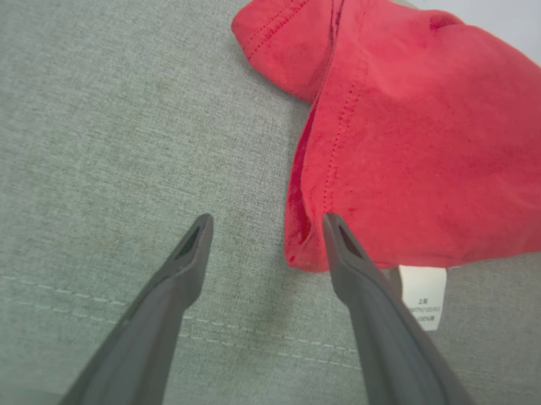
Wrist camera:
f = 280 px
The distance between the camera and the spot at pixel column 167, row 66 comes out to 12.9 centimeters.
Going straight from the spot at pixel column 293, row 98 to the spot at pixel column 328, row 331 covers 11.9 centimeters.
Measured in 3D, the distance from the spot at pixel column 287, row 34 to the spot at pixel column 12, row 198 is 13.8 centimeters.
Seen from the camera, the spot at pixel column 261, row 242 lies at a depth of 11.7 centimeters.
